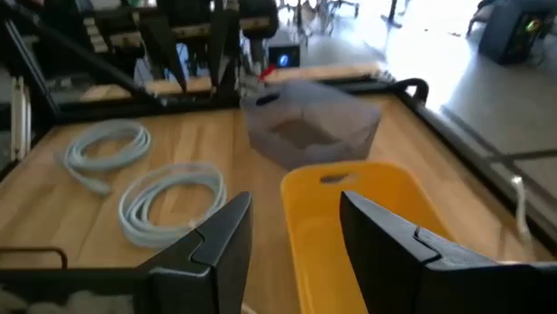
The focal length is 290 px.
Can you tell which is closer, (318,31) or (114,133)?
(114,133)

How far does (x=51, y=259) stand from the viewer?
0.34 meters

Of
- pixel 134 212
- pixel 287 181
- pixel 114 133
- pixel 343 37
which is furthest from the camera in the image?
pixel 343 37

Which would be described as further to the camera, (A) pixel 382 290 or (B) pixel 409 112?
(B) pixel 409 112

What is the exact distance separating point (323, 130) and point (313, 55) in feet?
9.36

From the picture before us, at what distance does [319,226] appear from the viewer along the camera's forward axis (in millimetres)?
363

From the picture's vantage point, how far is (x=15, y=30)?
0.50 meters

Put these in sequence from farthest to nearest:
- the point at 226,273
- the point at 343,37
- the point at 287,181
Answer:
the point at 343,37
the point at 287,181
the point at 226,273

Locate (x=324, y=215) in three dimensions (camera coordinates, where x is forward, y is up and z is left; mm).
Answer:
(367, -72, -58)

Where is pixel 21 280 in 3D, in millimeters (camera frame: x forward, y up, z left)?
(33, -14, 29)

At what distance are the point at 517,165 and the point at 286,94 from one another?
5.963 ft

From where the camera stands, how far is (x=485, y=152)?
1.79 metres

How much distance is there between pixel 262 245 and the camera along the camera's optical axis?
0.35 meters

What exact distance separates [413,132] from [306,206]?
11.28 inches

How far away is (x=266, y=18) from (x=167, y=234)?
27.2 cm

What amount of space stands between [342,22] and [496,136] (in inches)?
106.16

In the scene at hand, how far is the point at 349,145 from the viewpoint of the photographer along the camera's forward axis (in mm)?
400

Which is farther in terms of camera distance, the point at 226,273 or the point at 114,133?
the point at 114,133

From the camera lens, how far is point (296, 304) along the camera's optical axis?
0.29 meters

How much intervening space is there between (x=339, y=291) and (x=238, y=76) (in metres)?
0.47

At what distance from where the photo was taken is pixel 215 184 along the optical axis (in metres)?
0.43

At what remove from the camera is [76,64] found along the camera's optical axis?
0.53 meters

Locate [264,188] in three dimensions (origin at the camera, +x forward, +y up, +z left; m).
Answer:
(0.426, -0.045, 0.020)
